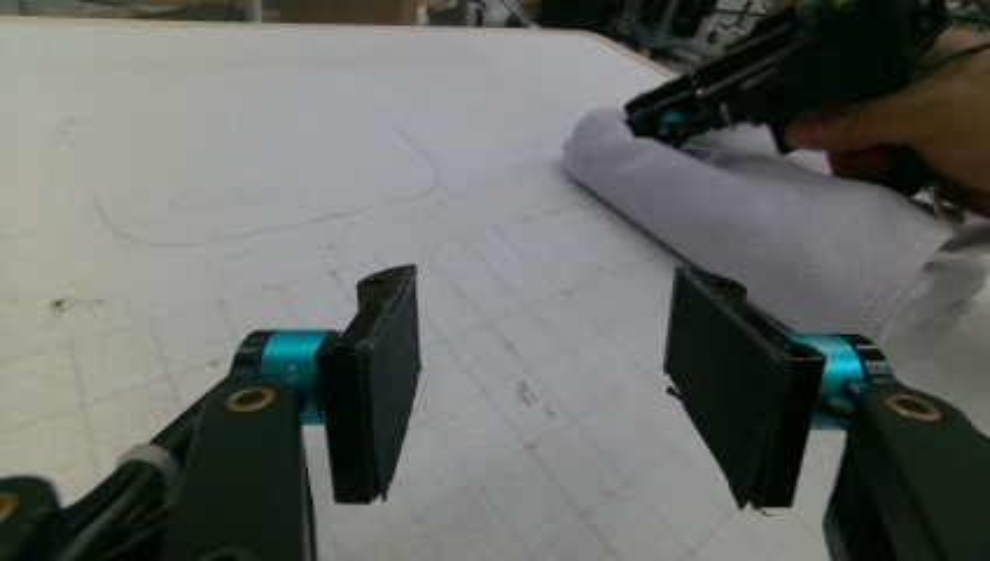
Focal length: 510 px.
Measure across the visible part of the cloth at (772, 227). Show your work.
True size ≈ 20.8 cm
Edge pixels: (572, 135), (943, 306)
Apparent size = √((943 − 572)² + (306 − 135)²) = 409 px
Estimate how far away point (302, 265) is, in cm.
18.9
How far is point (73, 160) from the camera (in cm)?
20.6
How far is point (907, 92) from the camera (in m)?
0.210
